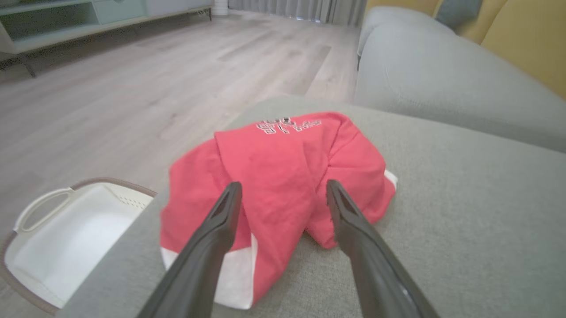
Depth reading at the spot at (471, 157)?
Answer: 261 millimetres
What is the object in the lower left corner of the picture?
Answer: A white basket with a handle
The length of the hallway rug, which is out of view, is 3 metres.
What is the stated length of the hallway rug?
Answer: The stated length of the hallway rug is 3 metres.
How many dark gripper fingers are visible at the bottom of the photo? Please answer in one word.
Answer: Two
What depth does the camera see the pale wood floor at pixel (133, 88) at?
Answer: 1124 millimetres
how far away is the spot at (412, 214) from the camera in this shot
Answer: 189 millimetres
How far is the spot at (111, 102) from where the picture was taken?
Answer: 1015 millimetres
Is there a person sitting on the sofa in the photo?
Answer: No, there is no person sitting on the sofa.
